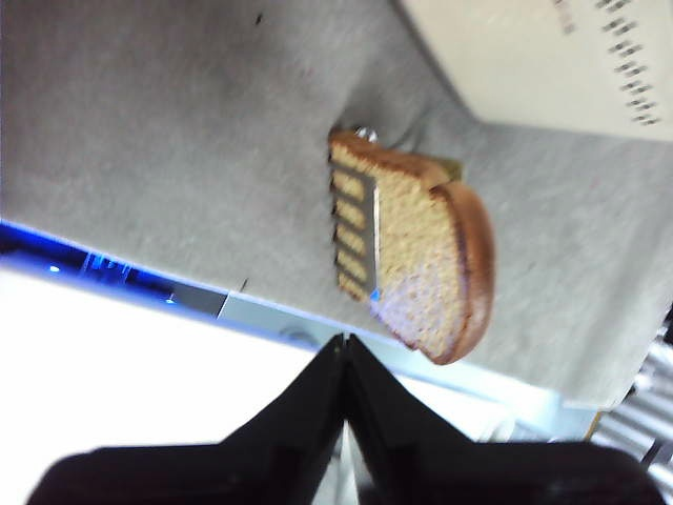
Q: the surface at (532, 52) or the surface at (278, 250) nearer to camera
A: the surface at (532, 52)
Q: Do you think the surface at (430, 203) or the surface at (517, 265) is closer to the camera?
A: the surface at (430, 203)
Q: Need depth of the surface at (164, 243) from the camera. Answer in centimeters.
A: 26.6 cm
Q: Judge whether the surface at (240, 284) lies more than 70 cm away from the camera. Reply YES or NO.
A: NO
